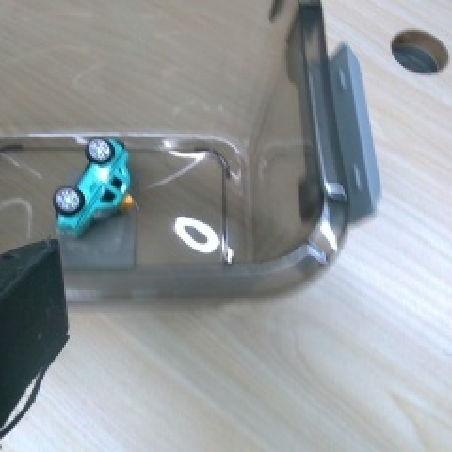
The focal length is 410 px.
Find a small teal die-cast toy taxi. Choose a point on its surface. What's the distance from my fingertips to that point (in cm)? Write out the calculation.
Where the fingertips would meet: at (255, 249), depth ≈ 11.2 cm
Small teal die-cast toy taxi: at (89, 202), depth ≈ 25.8 cm
Ahead = object depth - fingertip depth = 25.8 - 11.2 = 14.6 cm
Right of the fingertips ≈ -9.3 cm
Down from the fingertips ≈ -2.1 cm
Straight-line distance = √(ahead² + right² + down²) = √(14.6² + (-9.3)² + (-2.1)²) = 17.4 cm
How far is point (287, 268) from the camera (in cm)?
14.3
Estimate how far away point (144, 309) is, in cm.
25.4
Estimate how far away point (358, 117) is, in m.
0.177
